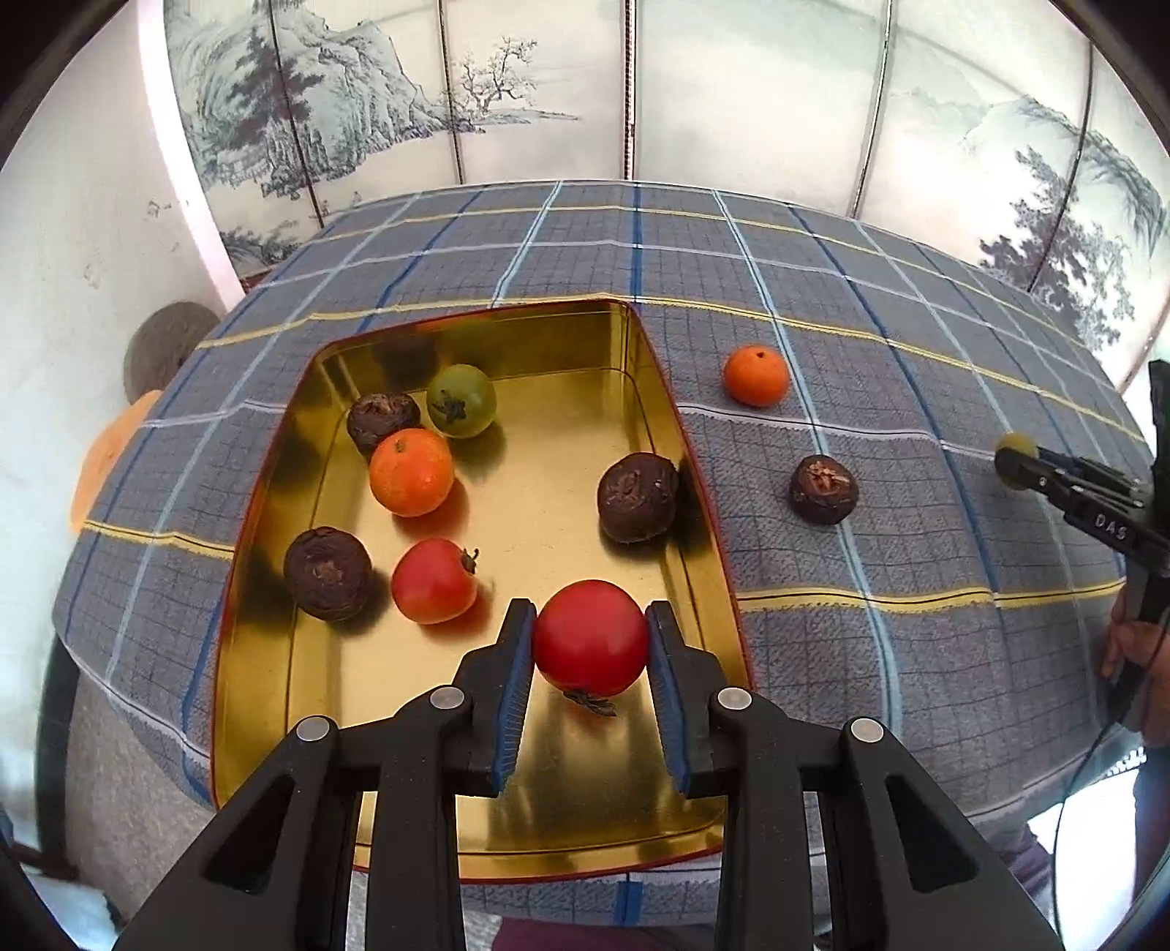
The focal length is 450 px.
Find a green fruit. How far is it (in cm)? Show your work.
Location: (461, 397)
Edges: (461, 363), (461, 437)
Apparent span = 437 - 363 = 74 px
Physical span ≈ 3.6 cm
Depth = focal length * physical span / apparent span = 450 * 3.6 / 74 = 21.9 cm
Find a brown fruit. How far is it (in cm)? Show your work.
Location: (640, 486)
Edges: (638, 453), (638, 541)
Apparent span = 541 - 453 = 88 px
Physical span ≈ 3.6 cm
Depth = focal length * physical span / apparent span = 450 * 3.6 / 88 = 18.4 cm
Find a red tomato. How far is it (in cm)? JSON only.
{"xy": [432, 582], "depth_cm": 15.4}
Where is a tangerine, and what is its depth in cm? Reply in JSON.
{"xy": [412, 467], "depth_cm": 18.1}
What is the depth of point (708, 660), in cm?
9.0
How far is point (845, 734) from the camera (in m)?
0.063
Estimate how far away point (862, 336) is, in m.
0.288
